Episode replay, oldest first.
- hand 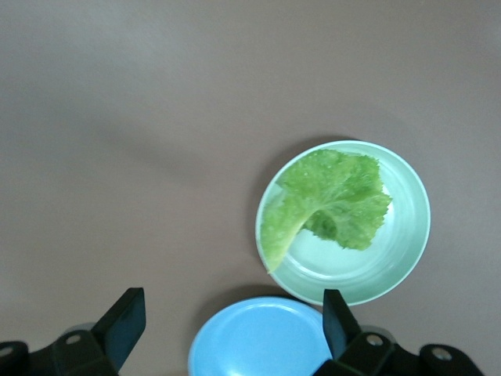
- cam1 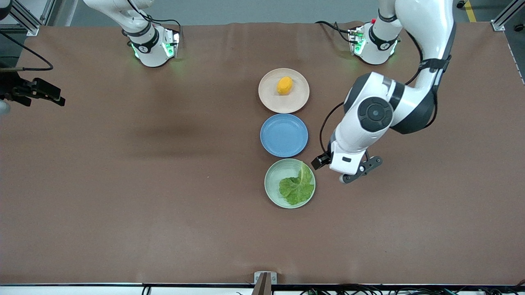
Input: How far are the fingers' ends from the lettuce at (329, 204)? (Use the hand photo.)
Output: approximately 20.2 centimetres
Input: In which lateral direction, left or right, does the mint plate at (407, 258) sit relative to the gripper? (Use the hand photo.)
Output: right
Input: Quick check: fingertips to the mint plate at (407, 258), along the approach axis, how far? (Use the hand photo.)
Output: approximately 19.1 centimetres
